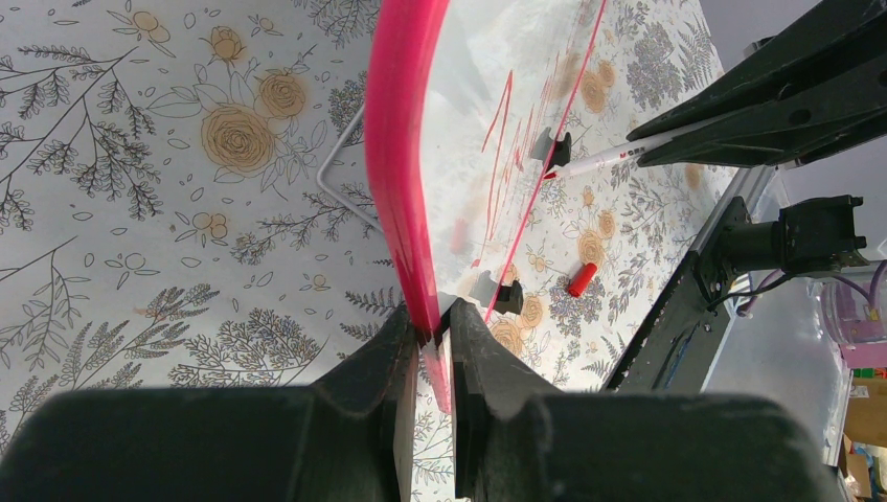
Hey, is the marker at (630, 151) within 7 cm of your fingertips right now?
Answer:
no
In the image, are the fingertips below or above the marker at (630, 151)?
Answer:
below
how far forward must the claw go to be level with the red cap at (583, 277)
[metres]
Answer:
0.172
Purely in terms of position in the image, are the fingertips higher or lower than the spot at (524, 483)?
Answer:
higher
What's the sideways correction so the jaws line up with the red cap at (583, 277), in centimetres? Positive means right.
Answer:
13.0
